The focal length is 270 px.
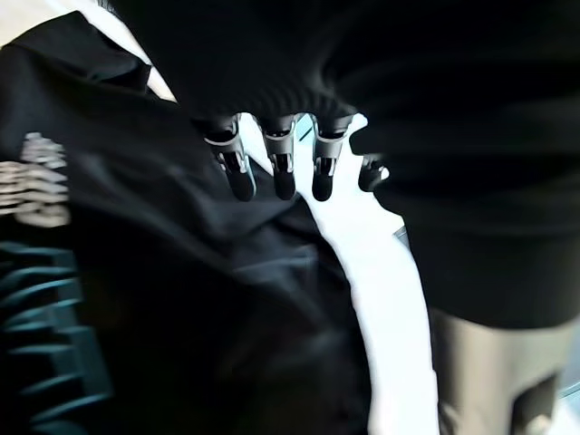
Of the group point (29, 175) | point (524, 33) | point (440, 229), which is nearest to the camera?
point (524, 33)

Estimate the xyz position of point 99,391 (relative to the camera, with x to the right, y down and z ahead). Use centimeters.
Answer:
(-6.3, 5.3, 8.7)

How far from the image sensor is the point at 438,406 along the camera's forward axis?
102 mm

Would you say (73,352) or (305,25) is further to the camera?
(73,352)

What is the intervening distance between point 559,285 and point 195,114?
0.107 metres

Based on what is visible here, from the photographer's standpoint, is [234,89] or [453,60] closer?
[453,60]

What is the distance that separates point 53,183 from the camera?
0.616ft

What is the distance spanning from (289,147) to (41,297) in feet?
0.383

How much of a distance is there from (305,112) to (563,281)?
7.8cm

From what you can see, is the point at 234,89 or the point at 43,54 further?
the point at 43,54

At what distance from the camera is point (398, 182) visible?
0.065m

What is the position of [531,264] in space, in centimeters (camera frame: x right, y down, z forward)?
(5.4, 0.9, 6.4)

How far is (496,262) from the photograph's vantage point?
0.067 meters

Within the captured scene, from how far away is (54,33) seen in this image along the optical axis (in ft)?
0.797

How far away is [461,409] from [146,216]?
227 mm

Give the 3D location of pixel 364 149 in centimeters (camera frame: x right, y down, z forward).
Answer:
(1.7, -2.0, 7.1)

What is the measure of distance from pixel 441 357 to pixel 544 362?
4.0 cm

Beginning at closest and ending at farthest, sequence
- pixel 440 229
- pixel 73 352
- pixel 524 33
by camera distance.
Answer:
pixel 524 33 → pixel 440 229 → pixel 73 352

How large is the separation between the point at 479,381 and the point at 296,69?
81mm

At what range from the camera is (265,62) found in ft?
0.209

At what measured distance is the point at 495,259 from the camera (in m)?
0.067

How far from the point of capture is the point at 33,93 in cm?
21.8

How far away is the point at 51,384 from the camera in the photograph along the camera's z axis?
0.272 ft
